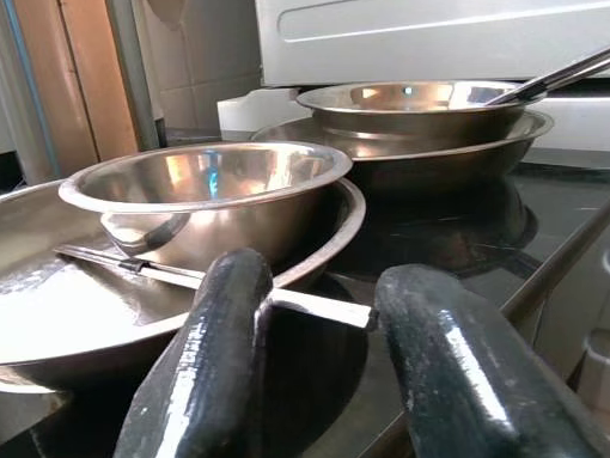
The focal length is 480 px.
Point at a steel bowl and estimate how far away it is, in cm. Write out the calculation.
Position in the image: (419, 115)
Edge pixels: (313, 117), (519, 117)
Size in the image = 519 - 313 = 206 px
Actual size ≈ 12.1 cm
Distance from the camera = focal length * actual size / size in the image = 480 * 12.1 / 206 = 28.2 cm
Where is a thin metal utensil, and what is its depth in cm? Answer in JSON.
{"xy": [347, 312], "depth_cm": 10.1}
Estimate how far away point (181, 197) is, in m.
0.25
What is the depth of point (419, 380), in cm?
7.0
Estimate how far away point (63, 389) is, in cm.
14.7
